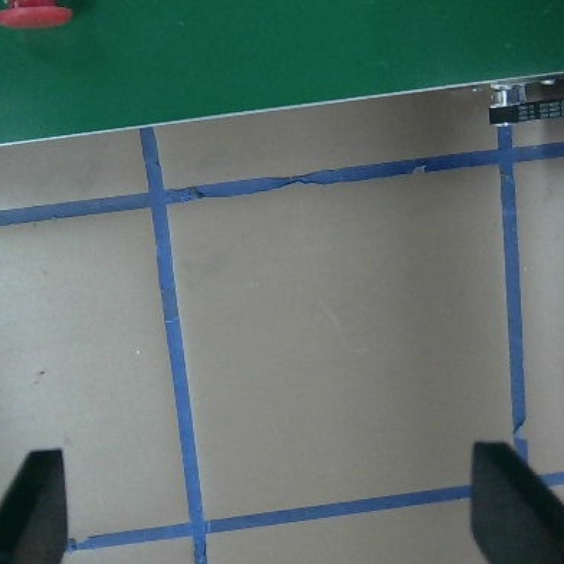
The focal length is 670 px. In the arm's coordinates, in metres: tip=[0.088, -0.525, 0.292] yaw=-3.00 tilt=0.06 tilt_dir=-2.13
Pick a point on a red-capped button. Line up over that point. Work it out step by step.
Red-capped button: at (32, 13)
Spot straight below the gripper: (217, 274)
Error right in the picture ≈ -0.095 m
Error up in the picture ≈ 0.152 m
Picture right, in the arm's axes = (cos(yaw), sin(yaw)) = (cos(-3.00), sin(-3.00)) = (-0.990, -0.141)
Picture up, in the arm's axes = (-sin(yaw), cos(yaw)) = (0.141, -0.990)
Move = error right × picture right + error up × picture up = -0.095 × (-0.990, -0.141) + 0.152 × (0.141, -0.990) = (0.115, -0.137) m
New position = tip + move = (0.088, -0.525) + (0.115, -0.137) = (0.203, -0.662) m
Length of the move = √(0.115² + (-0.137)²) = 0.179 m
Lined up before the move (within 0.02 m)? 0.179 ≥ 0.02, so no
